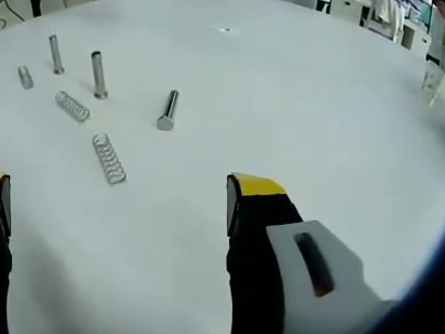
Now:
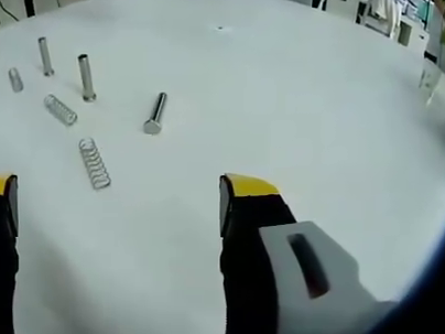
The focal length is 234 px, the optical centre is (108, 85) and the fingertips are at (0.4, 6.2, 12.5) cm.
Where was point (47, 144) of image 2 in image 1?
[59, 140]
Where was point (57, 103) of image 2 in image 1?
[69, 99]
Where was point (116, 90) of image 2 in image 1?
[127, 89]
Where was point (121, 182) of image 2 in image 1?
[135, 177]
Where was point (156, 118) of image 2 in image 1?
[169, 115]
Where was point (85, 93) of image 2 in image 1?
[97, 90]
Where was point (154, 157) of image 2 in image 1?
[167, 153]
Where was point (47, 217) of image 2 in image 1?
[45, 217]
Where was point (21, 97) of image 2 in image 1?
[31, 94]
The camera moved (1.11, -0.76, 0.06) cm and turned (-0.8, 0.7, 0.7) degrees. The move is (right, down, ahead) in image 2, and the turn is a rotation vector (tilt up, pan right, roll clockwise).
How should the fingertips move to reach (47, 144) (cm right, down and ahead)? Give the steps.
In image 1: (59, 140)
Lens distortion: too large to triangulate
Estimated depth ≈ 23.8 cm
Right of the camera ≈ -6.5 cm
Down from the camera ≈ 6.3 cm
From the fingertips = (right, down, depth) - fingertips = (-6.5, 6.3, 23.8) - (0.4, 6.2, 12.5) = (-6.9, 0.1, 11.3) cm
Would the fingertips close on that exact spot? no
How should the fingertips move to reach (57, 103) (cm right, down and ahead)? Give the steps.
In image 1: (69, 99)
Lens distortion: small
Without the rotation = (69, 99) rotated by (0.8, -0.7, -0.7) degrees = (66, 96)
Disparity in x = 66 - 57 = 9 px, too small to triangulate
Estimated depth ≈ 29.9 cm
Right of the camera = (x - centre x) × depth / focal length = (57 - 108) × 29.9 / 234 = -6.5 cm
Down from the camera = (y - centre y) × depth / focal length = (103 - 85) × 29.9 / 234 = 2.3 cm
From the fingertips = (right, down, depth) - fingertips = (-6.5, 2.3, 29.9) - (0.4, 6.2, 12.5) = (-6.9, -3.9, 17.4) cm
Would the fingertips close on that exact spot? no
